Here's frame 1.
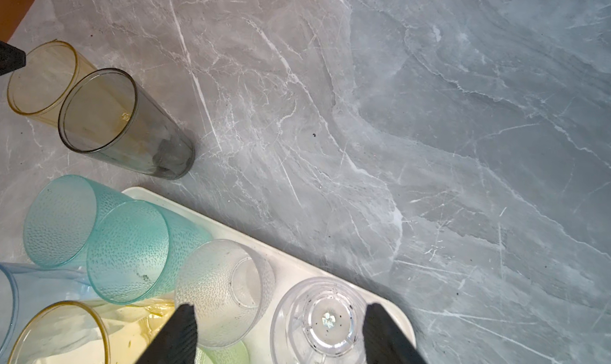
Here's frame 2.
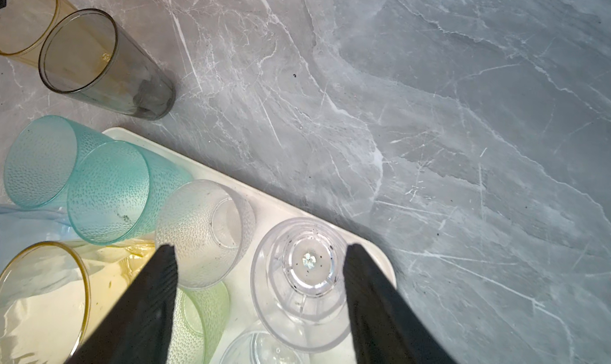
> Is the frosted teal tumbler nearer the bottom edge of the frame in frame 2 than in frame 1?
no
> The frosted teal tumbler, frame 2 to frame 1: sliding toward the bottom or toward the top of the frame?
toward the bottom
